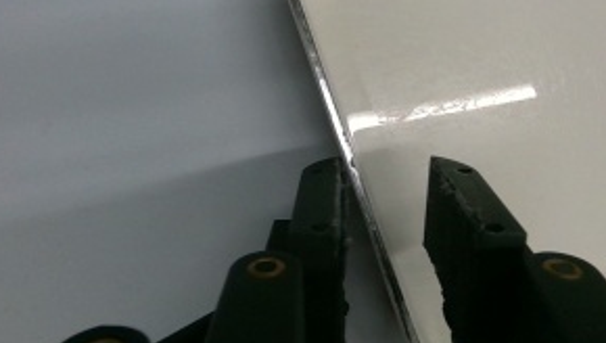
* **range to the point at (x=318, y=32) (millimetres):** 131
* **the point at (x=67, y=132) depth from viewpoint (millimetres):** 115
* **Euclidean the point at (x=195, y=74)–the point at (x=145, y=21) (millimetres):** 20
